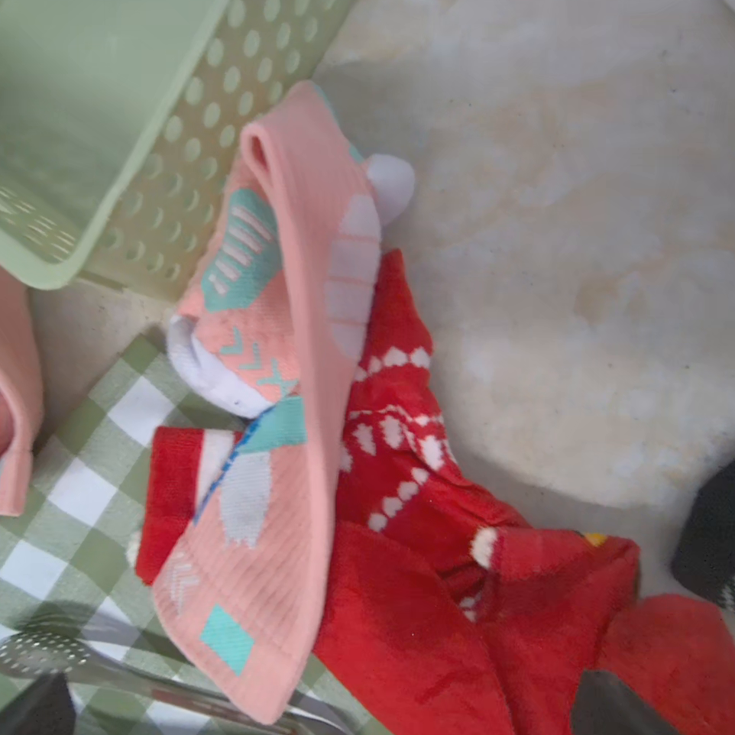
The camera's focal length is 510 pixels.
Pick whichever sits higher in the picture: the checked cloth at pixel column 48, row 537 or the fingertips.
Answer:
In the picture, the checked cloth at pixel column 48, row 537 appears higher than the fingertips.
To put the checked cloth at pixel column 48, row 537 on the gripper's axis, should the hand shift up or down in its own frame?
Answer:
The gripper should go down.
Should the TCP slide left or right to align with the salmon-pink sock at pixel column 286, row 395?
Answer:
It's left for the salmon-pink sock at pixel column 286, row 395.
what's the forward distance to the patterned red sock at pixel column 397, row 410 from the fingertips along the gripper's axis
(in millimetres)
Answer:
127 millimetres more.
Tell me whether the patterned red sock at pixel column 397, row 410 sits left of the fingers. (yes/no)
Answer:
no
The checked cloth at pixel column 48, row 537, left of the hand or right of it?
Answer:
Easy: left.
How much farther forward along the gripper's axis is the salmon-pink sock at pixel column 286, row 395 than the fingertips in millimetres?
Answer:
About 135 millimetres, forward only.
